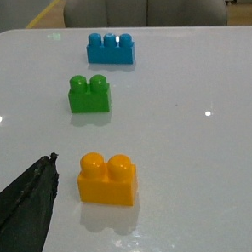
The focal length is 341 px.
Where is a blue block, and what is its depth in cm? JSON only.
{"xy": [110, 48], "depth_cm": 69.0}
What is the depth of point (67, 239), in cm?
36.2
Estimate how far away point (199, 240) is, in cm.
35.8
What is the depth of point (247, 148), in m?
0.480
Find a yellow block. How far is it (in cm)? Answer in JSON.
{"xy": [107, 178], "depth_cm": 37.9}
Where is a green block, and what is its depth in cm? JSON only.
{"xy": [89, 94], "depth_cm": 53.7}
